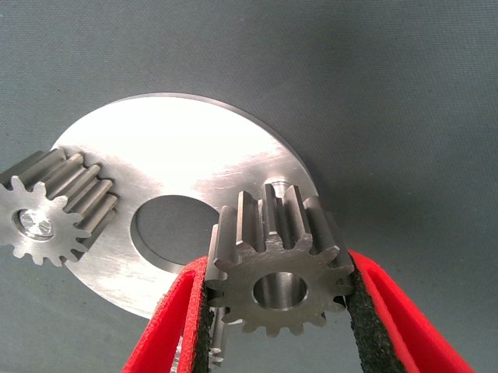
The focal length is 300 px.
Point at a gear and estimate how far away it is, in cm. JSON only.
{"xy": [56, 205], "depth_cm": 10.7}
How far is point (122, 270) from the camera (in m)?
0.162
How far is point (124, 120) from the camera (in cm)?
12.0
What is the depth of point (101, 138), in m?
0.124
